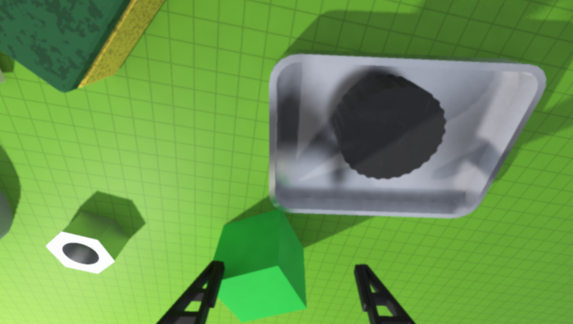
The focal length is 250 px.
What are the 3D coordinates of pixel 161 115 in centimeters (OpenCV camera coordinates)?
(-6.0, -2.2, 12.1)

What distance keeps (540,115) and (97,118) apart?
0.214 metres

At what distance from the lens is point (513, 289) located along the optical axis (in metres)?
0.192

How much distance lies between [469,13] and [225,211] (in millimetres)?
152

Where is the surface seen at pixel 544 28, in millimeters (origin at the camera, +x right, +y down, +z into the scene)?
(104, -54, 98)

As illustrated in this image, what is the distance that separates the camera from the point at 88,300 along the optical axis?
0.681ft

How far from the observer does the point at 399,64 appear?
0.311 ft

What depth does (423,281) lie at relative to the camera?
0.188m

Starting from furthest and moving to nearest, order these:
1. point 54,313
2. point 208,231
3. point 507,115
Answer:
point 54,313 > point 208,231 > point 507,115

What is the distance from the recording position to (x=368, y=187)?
0.454ft

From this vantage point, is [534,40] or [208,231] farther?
[208,231]

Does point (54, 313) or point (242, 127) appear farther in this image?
point (54, 313)

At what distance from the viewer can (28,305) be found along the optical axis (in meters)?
0.212

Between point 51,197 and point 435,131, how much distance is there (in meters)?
0.207

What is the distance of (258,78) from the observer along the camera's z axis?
11.1 cm

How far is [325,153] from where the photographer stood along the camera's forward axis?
12.7 cm

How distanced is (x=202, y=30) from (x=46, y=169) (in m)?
0.120
